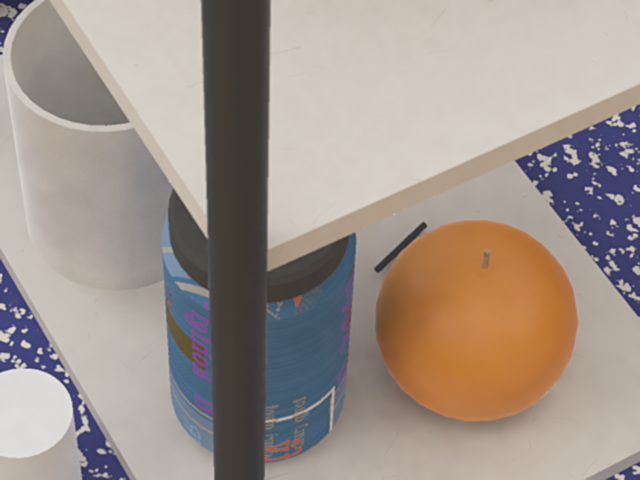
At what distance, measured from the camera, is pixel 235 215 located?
532mm

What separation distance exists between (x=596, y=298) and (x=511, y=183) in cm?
7.1

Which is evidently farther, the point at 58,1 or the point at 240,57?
the point at 58,1

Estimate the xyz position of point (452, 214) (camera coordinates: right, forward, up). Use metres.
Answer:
(0.059, 0.903, 0.011)

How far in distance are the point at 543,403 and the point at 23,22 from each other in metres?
0.266

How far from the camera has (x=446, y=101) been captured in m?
0.600

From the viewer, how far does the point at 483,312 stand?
30.90 inches

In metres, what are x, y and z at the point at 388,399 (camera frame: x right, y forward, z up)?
(0.029, 0.845, -0.067)

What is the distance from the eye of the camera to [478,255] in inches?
31.36

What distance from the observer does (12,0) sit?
3.232 feet

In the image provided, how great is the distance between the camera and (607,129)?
948 mm

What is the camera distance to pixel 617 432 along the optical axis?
839 millimetres

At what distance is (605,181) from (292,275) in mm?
254

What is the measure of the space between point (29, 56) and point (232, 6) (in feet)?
1.263

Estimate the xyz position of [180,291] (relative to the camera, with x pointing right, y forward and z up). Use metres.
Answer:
(-0.051, 0.744, -0.019)

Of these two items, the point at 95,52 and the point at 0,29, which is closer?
the point at 95,52

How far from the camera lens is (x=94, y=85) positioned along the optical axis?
2.894 ft

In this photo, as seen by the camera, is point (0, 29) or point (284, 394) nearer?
point (284, 394)

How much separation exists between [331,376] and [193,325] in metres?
0.068

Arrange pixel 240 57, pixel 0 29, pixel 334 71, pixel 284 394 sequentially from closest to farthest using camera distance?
pixel 240 57
pixel 334 71
pixel 284 394
pixel 0 29

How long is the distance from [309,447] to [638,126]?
243 mm

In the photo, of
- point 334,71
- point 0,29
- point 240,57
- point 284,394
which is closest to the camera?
point 240,57

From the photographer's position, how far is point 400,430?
2.745 feet
